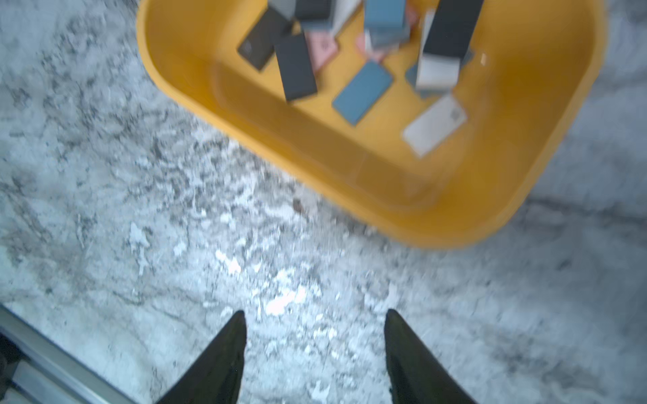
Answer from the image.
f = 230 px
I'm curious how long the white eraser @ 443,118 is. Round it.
About 2 inches

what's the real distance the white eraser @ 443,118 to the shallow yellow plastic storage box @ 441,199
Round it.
About 2 inches

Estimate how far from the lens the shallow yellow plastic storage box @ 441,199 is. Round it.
About 7 inches

